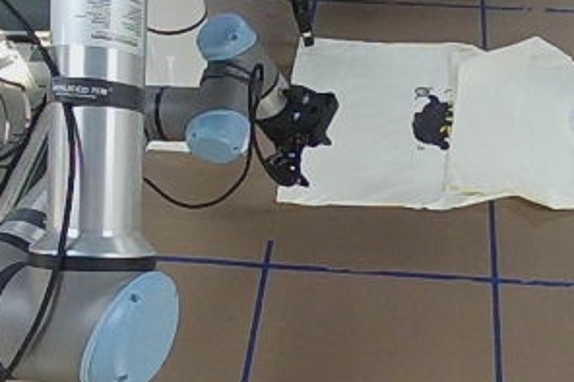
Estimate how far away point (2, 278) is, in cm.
67.3
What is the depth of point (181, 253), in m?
1.26
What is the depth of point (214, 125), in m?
0.92
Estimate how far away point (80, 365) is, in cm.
64.5
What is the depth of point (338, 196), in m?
1.33
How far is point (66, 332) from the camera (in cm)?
63.8
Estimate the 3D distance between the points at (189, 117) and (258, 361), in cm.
40.3
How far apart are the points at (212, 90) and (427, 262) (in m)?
0.49
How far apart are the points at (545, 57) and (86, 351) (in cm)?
127.9
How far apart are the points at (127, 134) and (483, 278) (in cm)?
73.4
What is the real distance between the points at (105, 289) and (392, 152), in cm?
86.4
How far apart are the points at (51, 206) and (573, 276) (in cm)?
87.7
